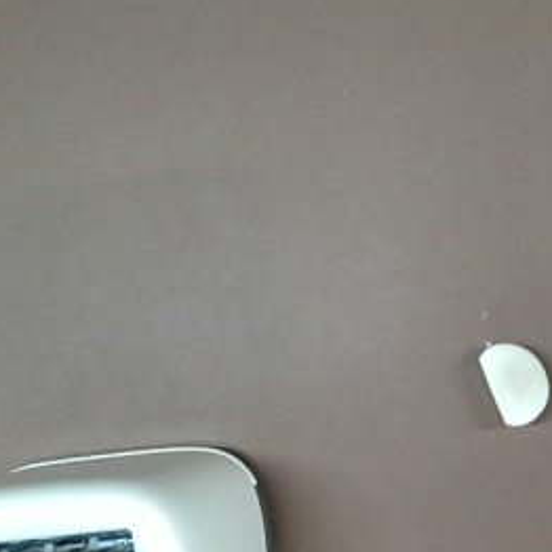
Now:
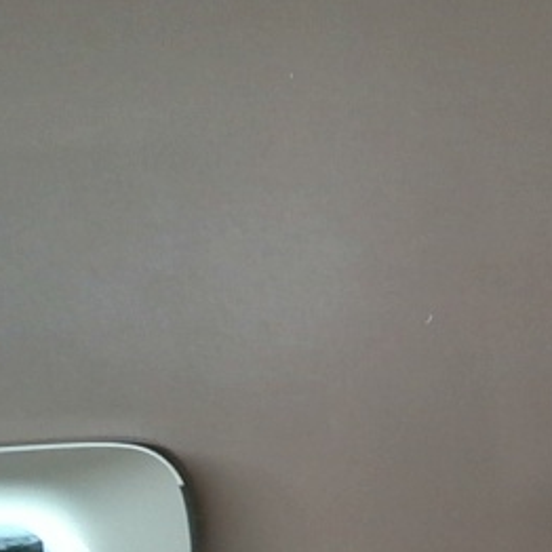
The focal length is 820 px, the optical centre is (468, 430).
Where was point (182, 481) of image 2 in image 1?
[256, 482]
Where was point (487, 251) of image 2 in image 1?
[538, 246]
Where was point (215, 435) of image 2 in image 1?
[286, 436]
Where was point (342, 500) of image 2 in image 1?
[408, 494]
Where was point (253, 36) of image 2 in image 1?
[307, 58]
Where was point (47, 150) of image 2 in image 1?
[122, 177]
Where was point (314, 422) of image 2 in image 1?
[379, 419]
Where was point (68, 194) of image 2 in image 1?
[142, 217]
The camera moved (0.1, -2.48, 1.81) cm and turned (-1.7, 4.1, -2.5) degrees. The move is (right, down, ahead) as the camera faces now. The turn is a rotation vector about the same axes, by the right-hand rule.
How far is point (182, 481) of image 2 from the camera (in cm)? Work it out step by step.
In image 1: (256, 482)
Lens distortion: small
Corrected for the turn = (256, 482) rotated by (1.7, -4.1, 2.5) degrees = (191, 448)
Shift in y = 448 - 481 = -33 px
Pixels from centre = 448 - 430 = 18 px
Depth = (focal length * move down - pixels from centre * move ahead) / shift = (820 * (-2.48) - 18 * 1.81) / (-33) = (-2033.6 - 32.58) / (-33) = -2066.18 / (-33) = 62.6 cm
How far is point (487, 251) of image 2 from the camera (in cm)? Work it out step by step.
In image 1: (538, 246)
Lens distortion: small
Corrected for the turn = (538, 246) rotated by (1.7, -4.1, 2.5) degrees = (488, 223)
Shift in y = 223 - 251 = -28 px
Pixels from centre = 223 - 430 = -207 px
Depth = (focal length * move down - pixels from centre * move ahead) / shift = (820 * (-2.48) - (-207) * 1.81) / (-28) = (-2033.6 - (-374.67)) / (-28) = -1658.93 / (-28) = 59.2 cm
